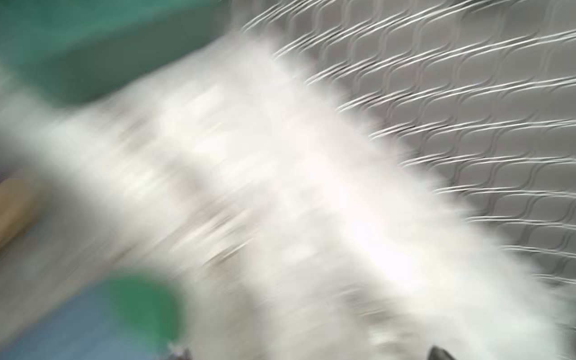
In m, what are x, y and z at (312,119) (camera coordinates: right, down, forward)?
(0.043, -0.096, 0.525)

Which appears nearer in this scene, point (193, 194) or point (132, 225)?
point (132, 225)

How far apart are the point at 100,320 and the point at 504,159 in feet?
1.939

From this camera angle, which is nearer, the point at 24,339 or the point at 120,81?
the point at 24,339

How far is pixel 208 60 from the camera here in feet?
1.660

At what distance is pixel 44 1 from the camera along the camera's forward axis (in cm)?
36.2

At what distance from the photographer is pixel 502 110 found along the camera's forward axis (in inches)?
18.34

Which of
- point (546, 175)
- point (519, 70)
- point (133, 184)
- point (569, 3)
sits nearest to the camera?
point (133, 184)

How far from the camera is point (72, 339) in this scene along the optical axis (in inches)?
9.19

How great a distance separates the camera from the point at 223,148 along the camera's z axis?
406 millimetres

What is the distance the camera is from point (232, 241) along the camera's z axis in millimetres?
332

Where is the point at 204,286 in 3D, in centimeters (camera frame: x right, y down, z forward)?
(-7.9, 9.7, 29.3)

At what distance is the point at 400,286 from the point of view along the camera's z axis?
0.384m

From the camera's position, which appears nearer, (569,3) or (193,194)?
(193,194)

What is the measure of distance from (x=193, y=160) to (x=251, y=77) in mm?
214

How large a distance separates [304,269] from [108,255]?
19.3 centimetres

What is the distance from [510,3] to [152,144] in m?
0.504

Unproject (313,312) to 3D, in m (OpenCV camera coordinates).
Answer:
(0.028, 0.134, 0.319)

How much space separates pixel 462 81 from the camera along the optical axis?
47.8 centimetres

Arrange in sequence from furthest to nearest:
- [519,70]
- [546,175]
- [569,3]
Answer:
[546,175]
[519,70]
[569,3]

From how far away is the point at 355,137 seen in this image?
0.548 meters

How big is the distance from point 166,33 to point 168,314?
0.327m

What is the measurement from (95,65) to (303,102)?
12.08 inches
